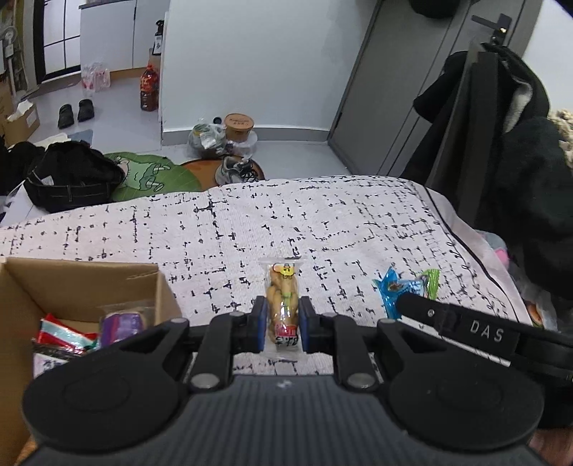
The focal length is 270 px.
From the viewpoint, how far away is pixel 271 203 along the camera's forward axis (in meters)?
0.360

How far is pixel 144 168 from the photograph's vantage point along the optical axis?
3.362 ft

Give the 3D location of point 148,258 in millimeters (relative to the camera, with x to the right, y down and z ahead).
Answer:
(-151, 21, 272)

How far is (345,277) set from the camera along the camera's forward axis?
0.303m

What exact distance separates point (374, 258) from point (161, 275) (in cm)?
25.3

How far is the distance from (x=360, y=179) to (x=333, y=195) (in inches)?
3.58

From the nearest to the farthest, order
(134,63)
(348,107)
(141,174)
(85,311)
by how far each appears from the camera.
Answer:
(85,311) < (141,174) < (348,107) < (134,63)

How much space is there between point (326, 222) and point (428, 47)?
98.6 centimetres

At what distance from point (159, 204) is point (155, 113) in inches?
53.18

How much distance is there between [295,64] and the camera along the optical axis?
108.6 cm

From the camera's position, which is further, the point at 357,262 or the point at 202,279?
the point at 357,262

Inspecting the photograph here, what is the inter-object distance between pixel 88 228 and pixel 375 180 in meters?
0.452

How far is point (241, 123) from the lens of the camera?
111.4cm

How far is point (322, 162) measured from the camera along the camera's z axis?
53.51 inches

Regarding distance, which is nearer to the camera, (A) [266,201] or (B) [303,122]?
(A) [266,201]

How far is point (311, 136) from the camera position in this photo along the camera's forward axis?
4.727 feet

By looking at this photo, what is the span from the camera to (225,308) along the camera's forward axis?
257 mm

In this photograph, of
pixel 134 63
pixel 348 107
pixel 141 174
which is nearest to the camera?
pixel 141 174

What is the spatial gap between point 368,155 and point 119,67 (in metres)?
2.088

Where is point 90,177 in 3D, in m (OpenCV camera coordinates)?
(-0.684, -0.220, 0.745)

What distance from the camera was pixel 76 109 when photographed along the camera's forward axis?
1248 mm

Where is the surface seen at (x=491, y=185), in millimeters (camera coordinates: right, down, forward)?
(353, -91, 344)

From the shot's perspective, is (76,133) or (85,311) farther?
(76,133)
